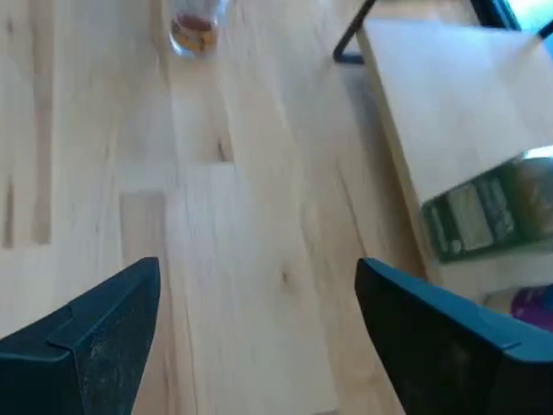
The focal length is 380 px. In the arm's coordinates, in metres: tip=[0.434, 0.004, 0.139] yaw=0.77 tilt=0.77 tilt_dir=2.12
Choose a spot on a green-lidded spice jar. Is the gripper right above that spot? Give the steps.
Green-lidded spice jar: pixel (515, 209)
Spot straight below the gripper: (193, 321)
Gap right in the image ≈ 0.144 m
Gap up in the image ≈ 0.045 m
Image right, in the arm's axes = (cos(yaw), sin(yaw)) = (cos(0.77), sin(0.77)) = (0.718, 0.696)
Image up, in the arm's axes = (-sin(yaw), cos(yaw)) = (-0.696, 0.718)
Move = gap right · image right + gap up · image up = 0.144 · (0.718, 0.696) + 0.045 · (-0.696, 0.718) = (0.072, 0.133) m
Goal = tip + move = (0.434, 0.004) + (0.072, 0.133) = (0.506, 0.137) m
Length of the move = √(0.072² + 0.133²) = 0.151 m
Lined up (within 0.02 m)? 0.151 ≥ 0.02, so no
